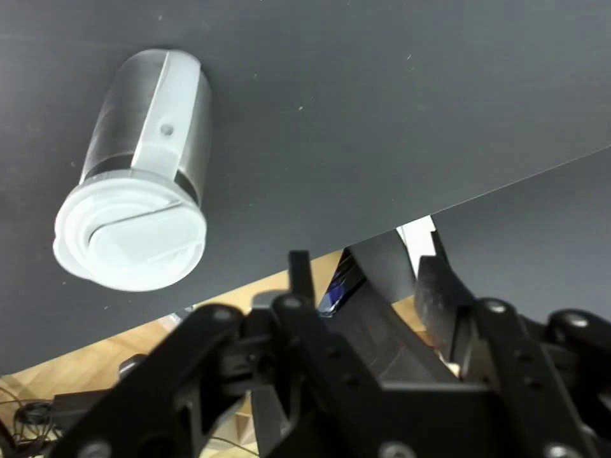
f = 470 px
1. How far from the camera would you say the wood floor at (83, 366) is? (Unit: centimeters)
182.2 cm
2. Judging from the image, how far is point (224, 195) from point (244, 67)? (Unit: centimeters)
15.4 cm
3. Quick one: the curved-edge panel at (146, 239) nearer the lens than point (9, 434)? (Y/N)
Y
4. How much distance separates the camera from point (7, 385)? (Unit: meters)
1.815 m
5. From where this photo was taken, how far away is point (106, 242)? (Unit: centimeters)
27.0 cm
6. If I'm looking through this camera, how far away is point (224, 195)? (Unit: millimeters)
550 mm
